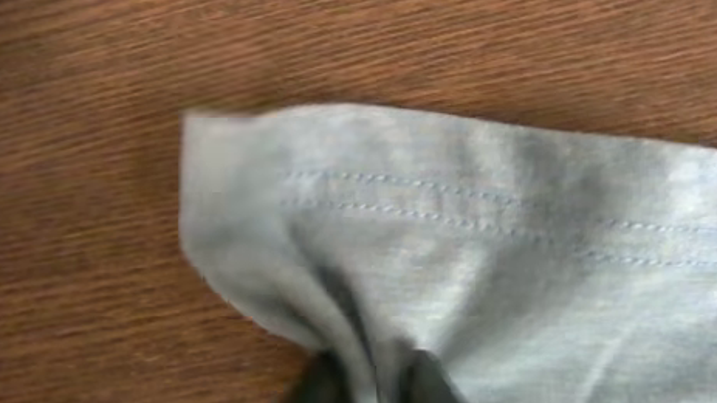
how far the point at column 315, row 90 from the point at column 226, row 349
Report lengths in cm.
about 5.7 centimetres

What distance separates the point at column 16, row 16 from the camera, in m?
about 0.115 metres

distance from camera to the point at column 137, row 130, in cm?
about 11.1 centimetres

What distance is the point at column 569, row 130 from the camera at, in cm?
about 10.4 centimetres

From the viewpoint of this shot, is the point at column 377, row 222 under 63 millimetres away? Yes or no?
no

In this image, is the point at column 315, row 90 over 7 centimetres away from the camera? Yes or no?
yes

